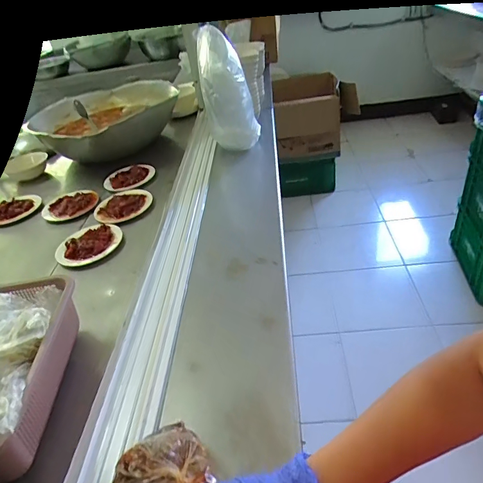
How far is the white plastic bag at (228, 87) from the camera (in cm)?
104.3
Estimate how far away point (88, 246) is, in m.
0.848
